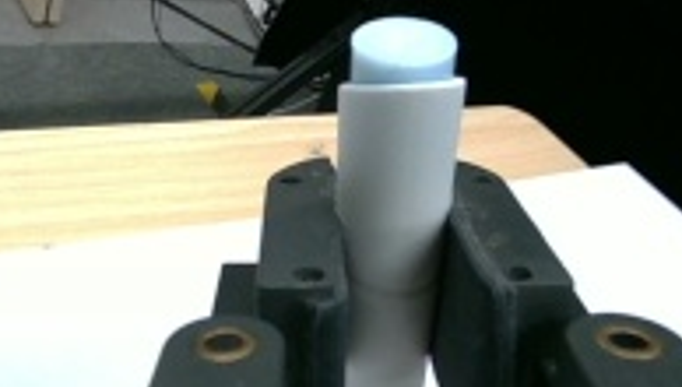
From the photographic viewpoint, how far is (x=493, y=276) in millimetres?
82

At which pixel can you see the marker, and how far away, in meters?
[391,258], 0.094 meters

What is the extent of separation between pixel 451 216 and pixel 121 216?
0.927 feet

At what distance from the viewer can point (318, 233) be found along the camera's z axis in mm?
92

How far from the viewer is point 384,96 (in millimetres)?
85

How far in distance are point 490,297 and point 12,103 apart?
1488 mm

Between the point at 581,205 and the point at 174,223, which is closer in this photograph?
the point at 174,223

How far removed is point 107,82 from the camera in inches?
61.77

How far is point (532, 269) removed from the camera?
0.08 m

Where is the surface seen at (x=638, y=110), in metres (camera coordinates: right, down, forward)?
(0.422, -0.118, 1.092)

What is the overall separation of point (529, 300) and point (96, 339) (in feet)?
0.74

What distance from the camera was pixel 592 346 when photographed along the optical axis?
0.236 ft

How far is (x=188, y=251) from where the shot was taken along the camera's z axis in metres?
0.32

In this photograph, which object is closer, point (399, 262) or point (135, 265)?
point (399, 262)

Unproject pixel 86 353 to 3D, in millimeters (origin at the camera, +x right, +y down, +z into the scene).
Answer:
(-90, 56, 267)

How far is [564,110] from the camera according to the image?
118.9 cm

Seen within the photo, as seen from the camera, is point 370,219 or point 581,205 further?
point 581,205

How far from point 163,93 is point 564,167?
3.980 ft
